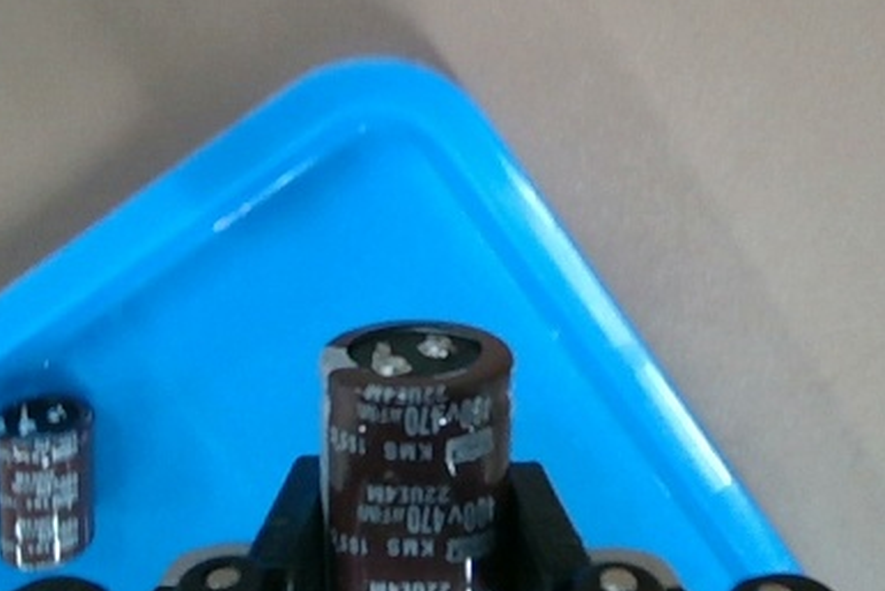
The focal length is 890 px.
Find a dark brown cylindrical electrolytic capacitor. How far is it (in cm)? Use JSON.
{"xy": [410, 527], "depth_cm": 12.7}
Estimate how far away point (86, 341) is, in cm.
28.2
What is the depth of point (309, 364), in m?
0.29
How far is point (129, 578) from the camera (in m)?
0.31
